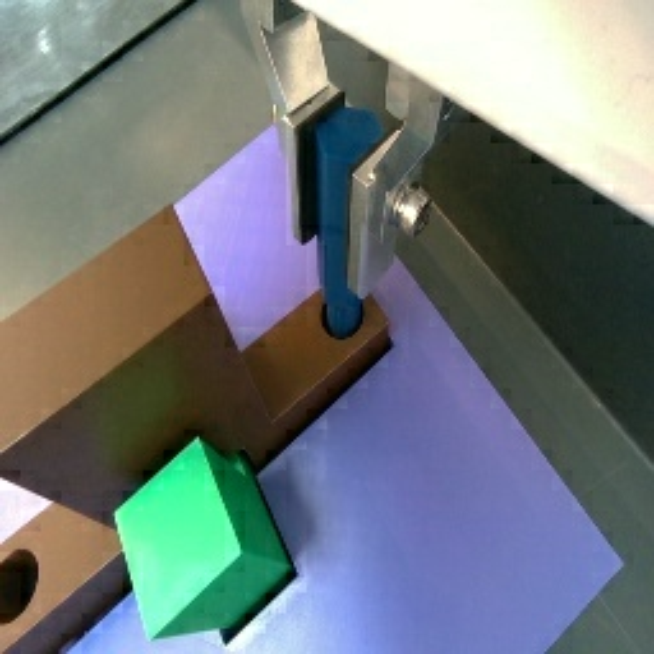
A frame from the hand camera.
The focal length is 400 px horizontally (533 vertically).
Does the spot at [289, 542] appear closer to the camera than the spot at [162, 614] in this picture?
A: Yes
B: No
Answer: B
Does the spot at [208, 433] appear closer to the camera than the spot at [570, 256] in this picture?
A: Yes
B: No
Answer: A
Does the spot at [185, 118] appear closer to the camera than the spot at [154, 241] in this picture?
A: Yes
B: No
Answer: B
In this picture, how far from the camera is the spot at [494, 581]?
A: 36 mm
B: 141 mm
C: 89 mm
D: 56 mm
Answer: B
how far apart the spot at [289, 542] and the spot at [162, 614]
A: 36 mm
B: 61 mm
Answer: B
If you measured straight from the spot at [185, 118] to the spot at [570, 256] with a ruler, what would you get?
A: 150 mm
B: 76 mm
C: 299 mm
D: 593 mm
Answer: C
